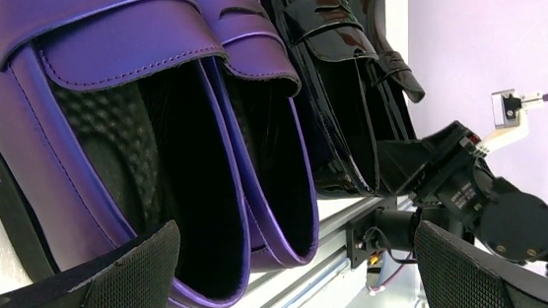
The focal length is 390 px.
Prompt: Should the TCP slide left or right to align with the purple shoe located at column 99, row 31?
Response: left

Prompt: fingertips to the purple shoe located at column 99, row 31, forward component along the gripper's axis only?
Response: 53 mm

